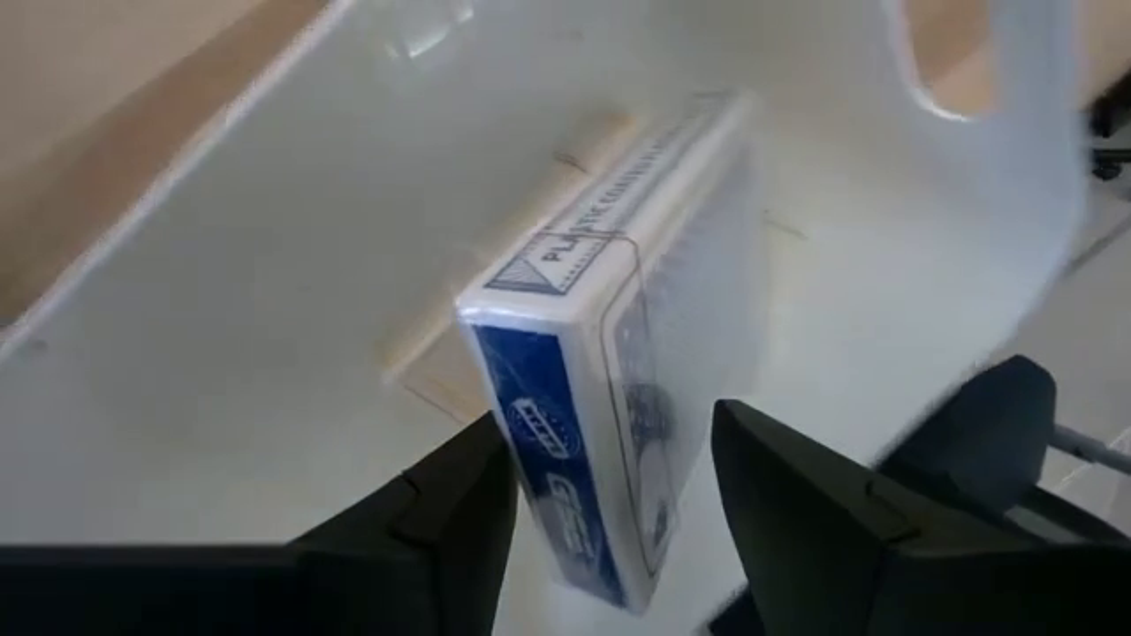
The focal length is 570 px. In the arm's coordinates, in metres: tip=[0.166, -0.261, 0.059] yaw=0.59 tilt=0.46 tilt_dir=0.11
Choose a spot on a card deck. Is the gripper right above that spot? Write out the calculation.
Card deck: pixel (610, 424)
Going straight down, the gripper lands at: (623, 423)
Offset right in the image ≈ -0.012 m
Offset up in the image ≈ 0.018 m
Image right, in the arm's axes = (cos(yaw), sin(yaw)) = (cos(0.59), sin(0.59)) = (0.831, 0.556)
Image up, in the arm's axes = (-sin(yaw), cos(yaw)) = (-0.556, 0.831)
Move = offset right · image right + offset up · image up = -0.012 · (0.831, 0.556) + 0.018 · (-0.556, 0.831) = (-0.020, 0.008) m
New position = tip + move = (0.166, -0.261) + (-0.020, 0.008) = (0.146, -0.253) m
Length of the move = √((-0.020)² + 0.008²) = 0.022 m
Lined up (within 0.02 m)? 0.022 ≥ 0.02, so no
